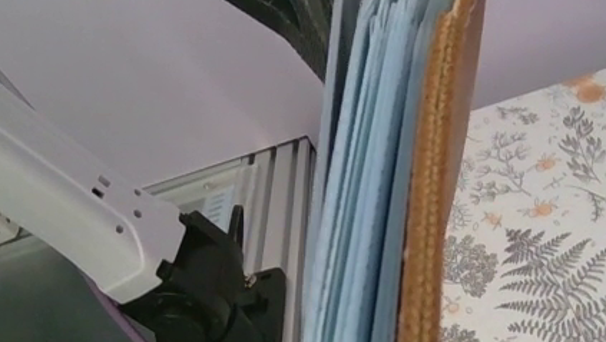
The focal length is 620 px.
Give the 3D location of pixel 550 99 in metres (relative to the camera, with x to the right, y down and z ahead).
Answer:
(0.256, -0.074, 0.621)

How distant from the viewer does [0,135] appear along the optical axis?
1.202 ft

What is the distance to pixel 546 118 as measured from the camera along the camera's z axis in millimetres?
604

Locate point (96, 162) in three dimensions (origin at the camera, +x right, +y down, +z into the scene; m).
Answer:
(-0.132, -0.005, 0.411)

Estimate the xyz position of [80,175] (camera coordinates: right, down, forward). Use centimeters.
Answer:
(-13.6, 0.4, 39.5)

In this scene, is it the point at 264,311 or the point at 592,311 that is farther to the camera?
the point at 264,311

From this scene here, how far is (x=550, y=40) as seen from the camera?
2.137 feet

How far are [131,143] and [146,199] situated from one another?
0.37 m

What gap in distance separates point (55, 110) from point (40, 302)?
8.89 inches

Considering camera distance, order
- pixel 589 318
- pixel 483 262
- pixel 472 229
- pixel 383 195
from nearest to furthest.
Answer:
pixel 383 195, pixel 589 318, pixel 483 262, pixel 472 229

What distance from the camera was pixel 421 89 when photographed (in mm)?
81

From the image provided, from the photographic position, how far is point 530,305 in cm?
45.3

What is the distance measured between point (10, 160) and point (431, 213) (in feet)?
1.12

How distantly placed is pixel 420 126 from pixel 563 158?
52.5 centimetres

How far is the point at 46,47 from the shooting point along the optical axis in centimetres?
70.8

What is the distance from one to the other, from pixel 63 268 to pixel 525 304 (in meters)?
0.56

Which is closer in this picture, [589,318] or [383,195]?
[383,195]

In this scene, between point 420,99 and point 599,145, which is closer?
point 420,99

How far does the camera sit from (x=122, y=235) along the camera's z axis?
1.317ft

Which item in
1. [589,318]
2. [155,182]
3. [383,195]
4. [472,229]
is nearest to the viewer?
[383,195]

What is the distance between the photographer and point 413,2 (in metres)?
0.09

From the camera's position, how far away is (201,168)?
80.2 centimetres

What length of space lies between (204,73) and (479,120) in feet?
1.01
